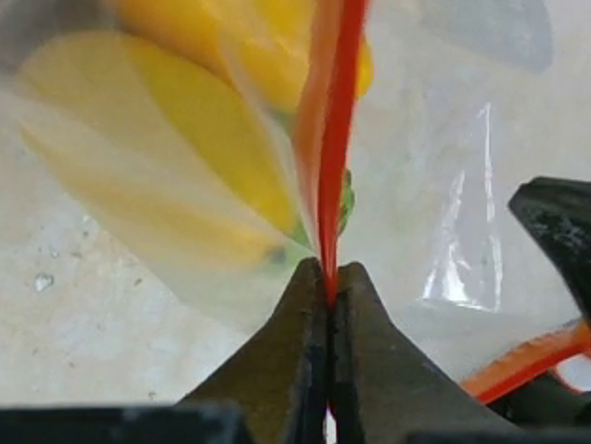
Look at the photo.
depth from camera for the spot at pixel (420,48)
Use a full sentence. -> The spot at pixel (420,48) has a depth from the camera of 45.6 cm.
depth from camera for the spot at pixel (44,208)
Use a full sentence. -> The spot at pixel (44,208) has a depth from the camera of 34.7 cm.
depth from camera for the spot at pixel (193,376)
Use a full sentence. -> The spot at pixel (193,376) has a depth from the camera of 41.4 cm.
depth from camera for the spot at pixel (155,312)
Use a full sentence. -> The spot at pixel (155,312) has a depth from the camera of 39.2 cm.
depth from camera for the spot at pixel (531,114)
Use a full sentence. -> The spot at pixel (531,114) has a depth from the camera of 53.1 cm.
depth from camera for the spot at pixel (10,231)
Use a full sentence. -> The spot at pixel (10,231) has a depth from the camera of 34.0 cm.
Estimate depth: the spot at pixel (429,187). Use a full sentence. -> Along the camera's viewing axis, the spot at pixel (429,187) is 48.7 cm out.
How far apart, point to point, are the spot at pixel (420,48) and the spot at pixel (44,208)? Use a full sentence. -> distance from the spot at pixel (420,48) to the spot at pixel (44,208) is roughly 24.6 cm
